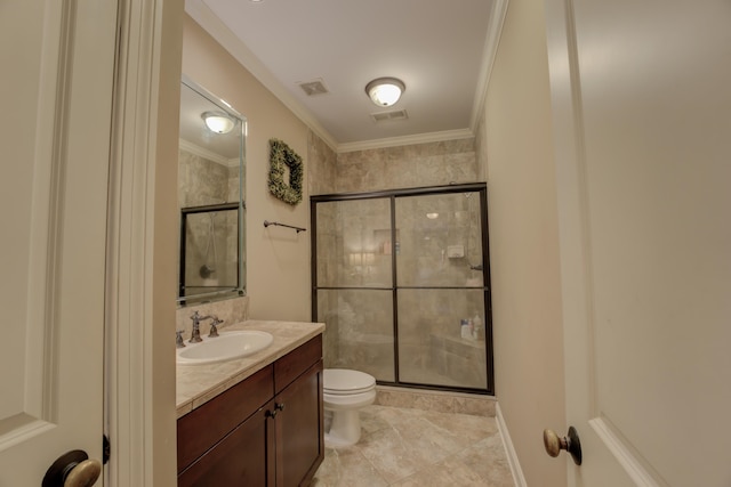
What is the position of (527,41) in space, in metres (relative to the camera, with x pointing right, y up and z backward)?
(0.65, 0.81, -1.19)

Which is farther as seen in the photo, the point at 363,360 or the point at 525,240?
the point at 363,360

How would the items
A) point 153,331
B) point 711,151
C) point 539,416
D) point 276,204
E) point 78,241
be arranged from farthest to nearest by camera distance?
point 276,204 → point 539,416 → point 153,331 → point 78,241 → point 711,151

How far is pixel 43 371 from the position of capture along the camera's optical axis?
1.51 feet

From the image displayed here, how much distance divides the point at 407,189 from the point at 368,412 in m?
2.03

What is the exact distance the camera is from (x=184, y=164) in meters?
1.56

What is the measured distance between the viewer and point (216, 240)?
1748mm

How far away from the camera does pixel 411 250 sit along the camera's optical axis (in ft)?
9.83

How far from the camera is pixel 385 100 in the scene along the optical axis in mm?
2369

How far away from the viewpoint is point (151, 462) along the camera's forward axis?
2.05 ft

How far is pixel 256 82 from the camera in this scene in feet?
6.93

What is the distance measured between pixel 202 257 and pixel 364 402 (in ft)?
4.72

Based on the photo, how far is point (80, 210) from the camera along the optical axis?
1.69 ft

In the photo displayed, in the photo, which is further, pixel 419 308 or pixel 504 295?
pixel 419 308

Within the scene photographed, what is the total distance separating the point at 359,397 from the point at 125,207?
1.93 m

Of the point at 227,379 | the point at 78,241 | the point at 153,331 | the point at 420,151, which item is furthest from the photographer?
the point at 420,151

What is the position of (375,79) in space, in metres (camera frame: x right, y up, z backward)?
(0.08, 1.27, -2.30)

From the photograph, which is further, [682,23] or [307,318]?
[307,318]

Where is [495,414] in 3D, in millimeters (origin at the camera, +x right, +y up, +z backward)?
(1059, -1399, -2422)

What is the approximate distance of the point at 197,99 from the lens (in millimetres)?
1644

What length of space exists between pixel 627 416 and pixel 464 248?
8.11ft

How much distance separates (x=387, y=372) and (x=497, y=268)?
1476mm

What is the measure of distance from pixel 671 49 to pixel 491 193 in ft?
6.86
